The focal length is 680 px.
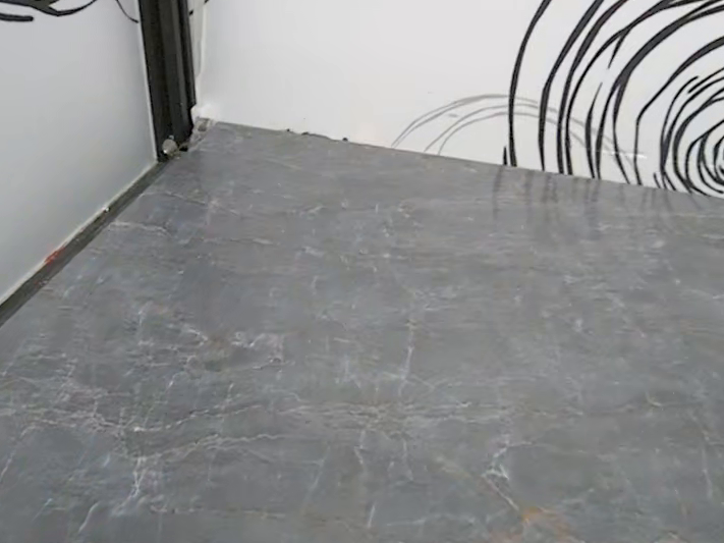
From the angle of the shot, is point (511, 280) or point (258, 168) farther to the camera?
point (258, 168)

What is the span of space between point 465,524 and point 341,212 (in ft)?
0.72

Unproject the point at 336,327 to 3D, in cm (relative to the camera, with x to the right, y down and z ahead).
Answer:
(-1.5, 2.6, 34.8)

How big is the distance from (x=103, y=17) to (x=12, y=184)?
0.459 ft

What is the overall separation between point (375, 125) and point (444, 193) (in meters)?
0.12

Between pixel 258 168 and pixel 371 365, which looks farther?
pixel 258 168

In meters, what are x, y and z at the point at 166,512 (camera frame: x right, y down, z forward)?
(-0.075, 0.085, 0.258)

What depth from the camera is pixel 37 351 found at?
32.1 cm

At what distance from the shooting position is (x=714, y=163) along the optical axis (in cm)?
51.1

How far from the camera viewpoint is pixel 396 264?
0.40 m

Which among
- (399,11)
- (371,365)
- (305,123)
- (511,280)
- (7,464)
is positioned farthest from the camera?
(305,123)

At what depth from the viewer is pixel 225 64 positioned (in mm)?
565

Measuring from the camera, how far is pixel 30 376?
1.008 feet

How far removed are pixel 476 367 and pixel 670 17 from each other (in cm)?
29.4

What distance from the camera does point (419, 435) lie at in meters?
0.29

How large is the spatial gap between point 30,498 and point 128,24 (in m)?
0.37

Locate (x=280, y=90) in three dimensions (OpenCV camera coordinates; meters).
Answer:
(-0.071, -0.143, 0.564)

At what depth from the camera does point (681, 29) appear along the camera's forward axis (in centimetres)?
47.7

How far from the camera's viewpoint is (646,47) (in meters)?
0.49

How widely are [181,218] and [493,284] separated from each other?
193 mm

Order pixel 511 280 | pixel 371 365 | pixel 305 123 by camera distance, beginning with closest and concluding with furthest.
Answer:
pixel 371 365
pixel 511 280
pixel 305 123

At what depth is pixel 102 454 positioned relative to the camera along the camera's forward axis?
276 millimetres
